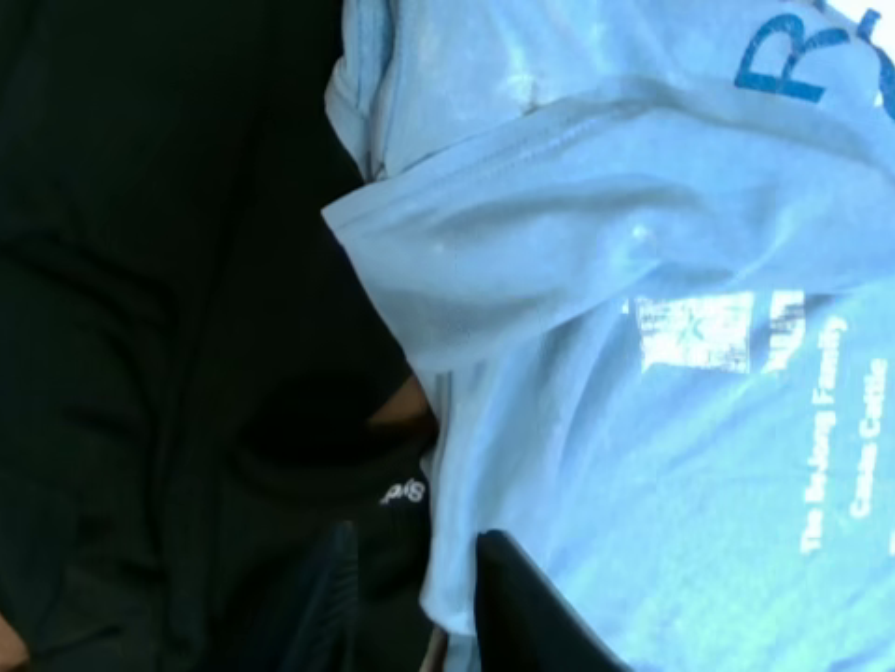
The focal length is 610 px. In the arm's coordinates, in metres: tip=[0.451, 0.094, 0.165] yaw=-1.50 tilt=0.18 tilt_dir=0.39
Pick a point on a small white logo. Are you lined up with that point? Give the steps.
Small white logo: at (407, 491)
Where the gripper would land: (440, 320)
Error right in the image ~ -0.014 m
Error up in the image ~ -0.080 m
Image right, in the arm's axes = (cos(yaw), sin(yaw)) = (cos(-1.50), sin(-1.50)) = (0.071, -0.997)
Image up, in the arm's axes = (-sin(yaw), cos(yaw)) = (0.997, 0.071)
Move = error right * image right + error up * image up = -0.014 * (0.071, -0.997) + (-0.080) * (0.997, 0.071) = (-0.081, 0.008) m
New position = tip + move = (0.451, 0.094) + (-0.081, 0.008) = (0.370, 0.102) m
Length of the move = sqrt((-0.081)**2 + 0.008**2) = 0.081 m
Lined up (within 0.02 m)? 0.081 >= 0.02, so no
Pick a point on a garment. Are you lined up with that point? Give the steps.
Garment: at (685, 254)
Where the gripper would land: (440, 320)
Error right in the image ~ 0.092 m
Error up in the image ~ 0.027 m
Image right, in the arm's axes = (cos(yaw), sin(yaw)) = (cos(-1.50), sin(-1.50)) = (0.071, -0.997)
Image up, in the arm's axes = (-sin(yaw), cos(yaw)) = (0.997, 0.071)
Move = error right * image right + error up * image up = 0.092 * (0.071, -0.997) + 0.027 * (0.997, 0.071) = (0.033, -0.090) m
New position = tip + move = (0.451, 0.094) + (0.033, -0.090) = (0.484, 0.004) m
Length of the move = sqrt(0.033**2 + (-0.090)**2) = 0.096 m
Lined up (within 0.02 m)? 0.096 >= 0.02, so no
